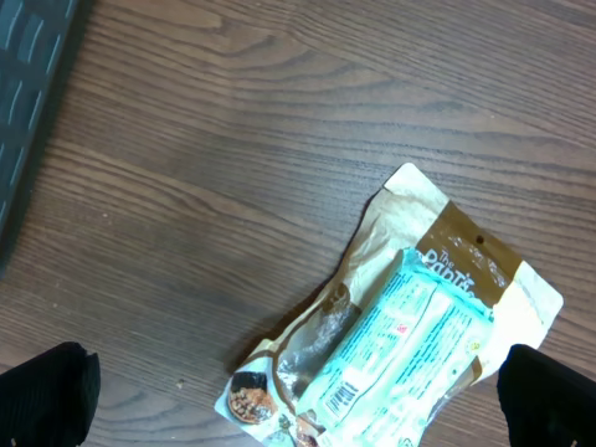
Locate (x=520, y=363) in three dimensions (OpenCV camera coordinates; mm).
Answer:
(47, 30, 87)

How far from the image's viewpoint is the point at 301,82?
294 mm

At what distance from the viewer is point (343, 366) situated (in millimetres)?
256

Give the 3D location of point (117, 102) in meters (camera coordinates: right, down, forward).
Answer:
(-0.132, -0.088, 0.288)

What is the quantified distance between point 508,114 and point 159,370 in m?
0.325

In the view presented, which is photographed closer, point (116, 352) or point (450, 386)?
point (450, 386)

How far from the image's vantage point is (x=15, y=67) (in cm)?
20.6

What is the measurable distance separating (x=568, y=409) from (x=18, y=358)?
1.148 feet

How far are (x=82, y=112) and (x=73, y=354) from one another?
0.828ft

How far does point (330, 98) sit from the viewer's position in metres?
0.296

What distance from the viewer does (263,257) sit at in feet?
0.985

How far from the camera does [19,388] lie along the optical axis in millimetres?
70

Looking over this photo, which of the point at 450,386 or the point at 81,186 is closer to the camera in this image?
the point at 450,386

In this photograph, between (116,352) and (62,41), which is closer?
(62,41)

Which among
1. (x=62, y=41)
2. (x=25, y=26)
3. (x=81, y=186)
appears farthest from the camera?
(x=81, y=186)

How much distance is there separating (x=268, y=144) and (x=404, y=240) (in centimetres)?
11.8

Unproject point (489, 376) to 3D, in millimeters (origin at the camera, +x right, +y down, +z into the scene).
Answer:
(148, 119, 315)

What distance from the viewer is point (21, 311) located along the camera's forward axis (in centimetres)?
29.4

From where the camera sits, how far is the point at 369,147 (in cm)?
29.9

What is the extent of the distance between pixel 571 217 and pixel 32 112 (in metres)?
0.381

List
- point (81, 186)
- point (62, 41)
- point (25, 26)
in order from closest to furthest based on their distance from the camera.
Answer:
point (25, 26), point (62, 41), point (81, 186)

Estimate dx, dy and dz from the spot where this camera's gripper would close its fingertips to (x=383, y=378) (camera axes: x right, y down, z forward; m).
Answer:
(0.057, 0.063, 0.158)

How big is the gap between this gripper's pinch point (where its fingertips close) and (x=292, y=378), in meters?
0.190

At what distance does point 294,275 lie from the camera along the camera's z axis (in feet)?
0.991

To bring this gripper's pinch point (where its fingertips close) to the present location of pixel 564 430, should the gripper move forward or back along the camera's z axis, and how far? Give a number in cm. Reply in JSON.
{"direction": "back", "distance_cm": 2.1}

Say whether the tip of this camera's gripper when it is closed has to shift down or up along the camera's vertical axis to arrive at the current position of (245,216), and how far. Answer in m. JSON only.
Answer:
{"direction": "up", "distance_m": 0.039}

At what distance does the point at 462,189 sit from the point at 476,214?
0.022m
